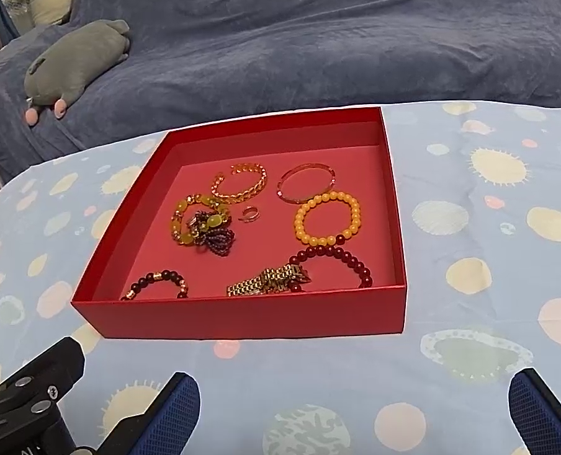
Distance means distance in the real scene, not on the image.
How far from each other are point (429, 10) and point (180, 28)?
0.84m

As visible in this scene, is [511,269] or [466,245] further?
[466,245]

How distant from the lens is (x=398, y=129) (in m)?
0.43

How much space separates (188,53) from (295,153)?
34.30 inches

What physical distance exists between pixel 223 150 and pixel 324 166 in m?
0.12

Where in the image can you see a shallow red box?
[254,314]

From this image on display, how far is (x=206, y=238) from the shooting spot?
1.102 feet

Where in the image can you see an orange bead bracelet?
[328, 219]

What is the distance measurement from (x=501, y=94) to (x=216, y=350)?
2.889ft

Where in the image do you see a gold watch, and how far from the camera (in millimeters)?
(269, 281), 279 millimeters

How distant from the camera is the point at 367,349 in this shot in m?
0.23

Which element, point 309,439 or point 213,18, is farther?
point 213,18

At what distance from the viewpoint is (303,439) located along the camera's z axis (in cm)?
19.7

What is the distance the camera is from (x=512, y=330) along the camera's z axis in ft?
0.70

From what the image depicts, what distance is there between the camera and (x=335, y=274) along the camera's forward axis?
284mm

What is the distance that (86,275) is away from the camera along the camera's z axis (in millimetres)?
277

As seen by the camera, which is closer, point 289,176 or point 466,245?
point 466,245

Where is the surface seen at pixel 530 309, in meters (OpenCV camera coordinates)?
(0.171, 0.054, 0.221)

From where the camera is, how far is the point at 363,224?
12.50 inches

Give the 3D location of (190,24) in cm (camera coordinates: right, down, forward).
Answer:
(-34.7, -71.9, 121.0)
